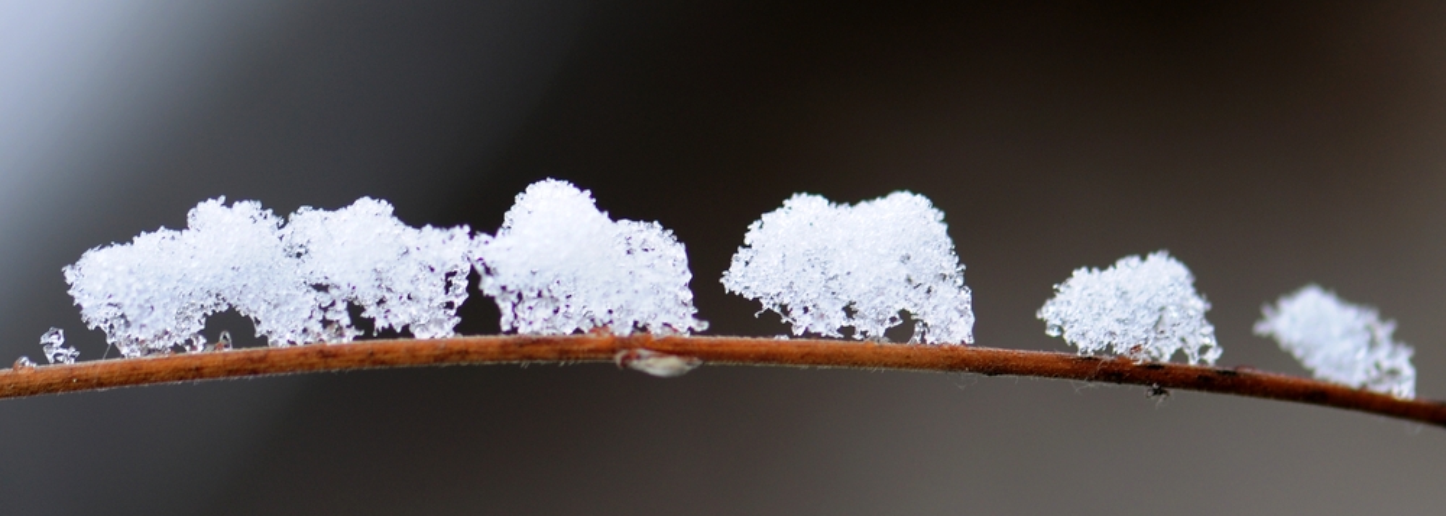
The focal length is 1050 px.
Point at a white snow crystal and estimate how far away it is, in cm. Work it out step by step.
Location: (272, 278)
Edges: (70, 289), (469, 263)
Size in pixels = sqrt((469 - 70)^2 + (289 - 263)^2) = 400 px
Real size: about 2.2 cm
Depth = focal length * real size / size in pixels = 1050 * 2.2 / 400 = 5.8 cm
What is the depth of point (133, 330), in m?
0.06
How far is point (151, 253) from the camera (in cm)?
5.8
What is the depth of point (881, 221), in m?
0.06
